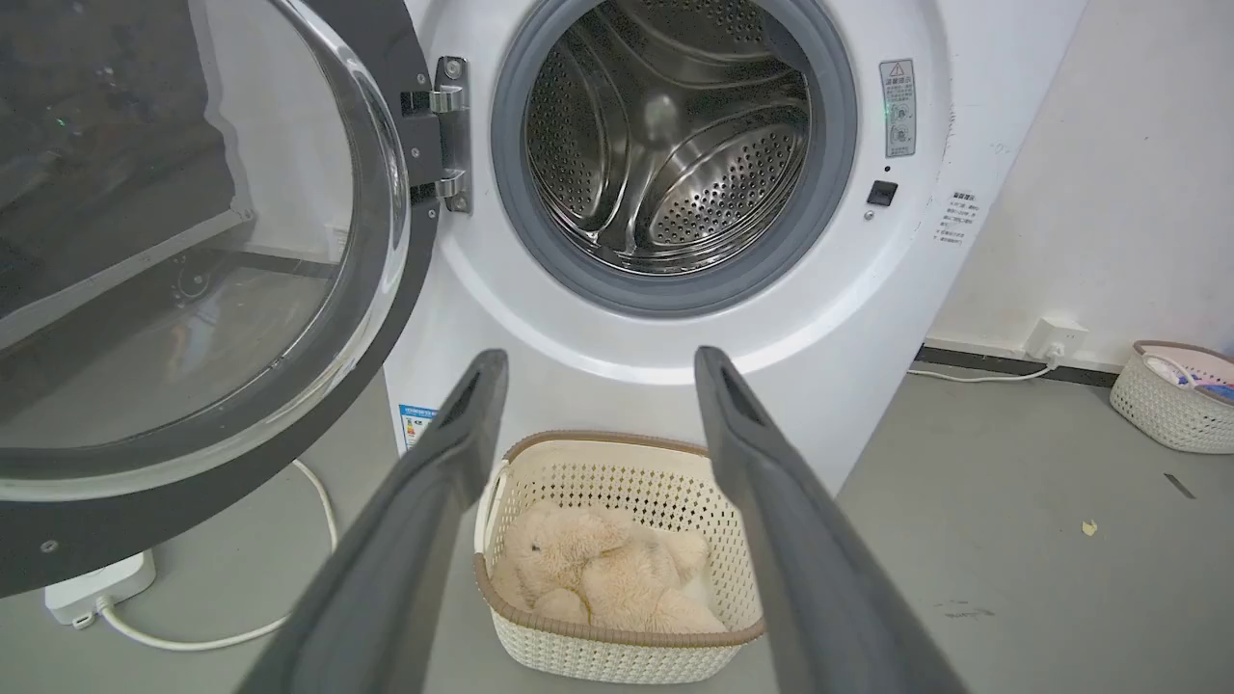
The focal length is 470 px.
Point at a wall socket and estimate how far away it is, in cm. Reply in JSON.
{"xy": [1056, 331], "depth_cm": 105.9}
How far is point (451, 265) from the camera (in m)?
0.510
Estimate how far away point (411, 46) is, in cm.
36.9
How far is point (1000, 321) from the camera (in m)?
1.079
